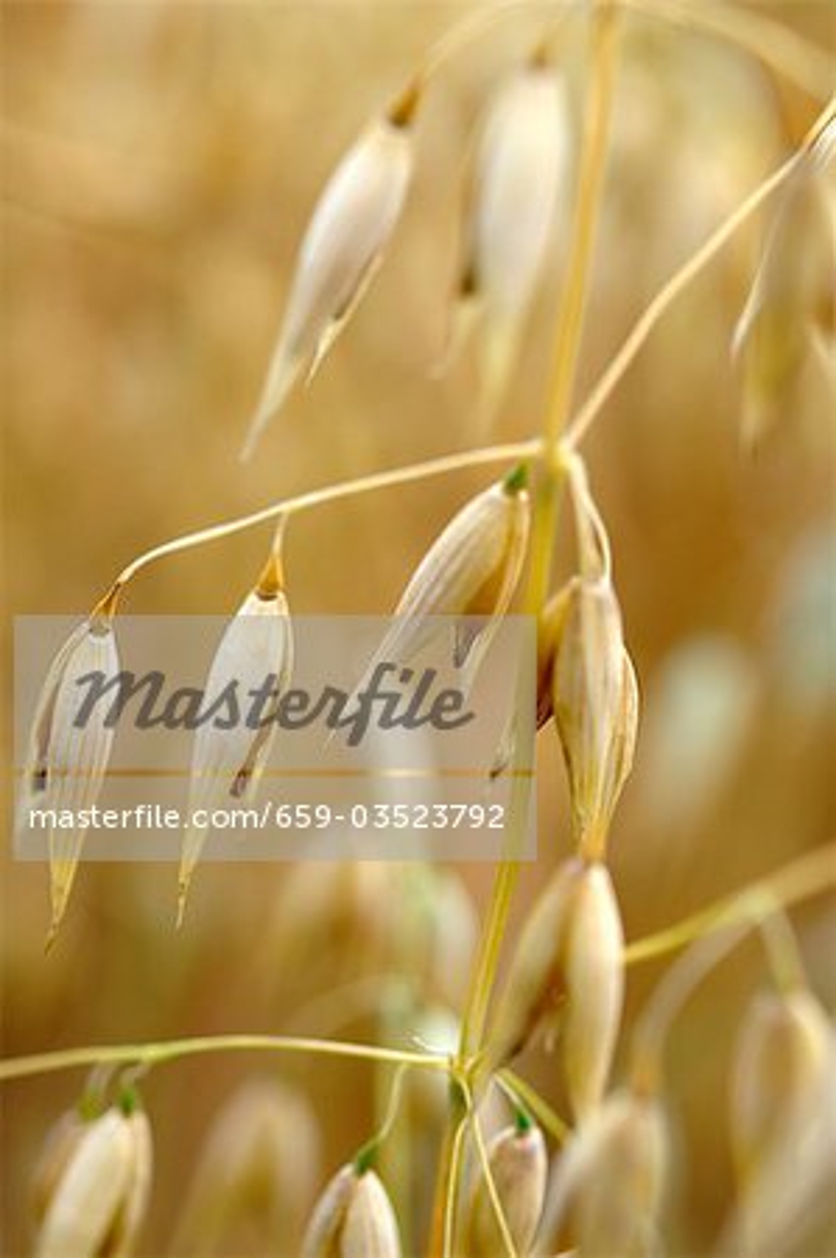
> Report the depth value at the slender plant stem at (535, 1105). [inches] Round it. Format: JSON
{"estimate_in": 7}
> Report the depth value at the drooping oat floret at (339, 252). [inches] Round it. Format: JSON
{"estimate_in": 7}
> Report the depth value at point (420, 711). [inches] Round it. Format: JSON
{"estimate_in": 7}
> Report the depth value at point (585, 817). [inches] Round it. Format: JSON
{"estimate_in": 6}
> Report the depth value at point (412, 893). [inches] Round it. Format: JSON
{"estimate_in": 8}
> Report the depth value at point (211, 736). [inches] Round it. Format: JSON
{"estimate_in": 6}
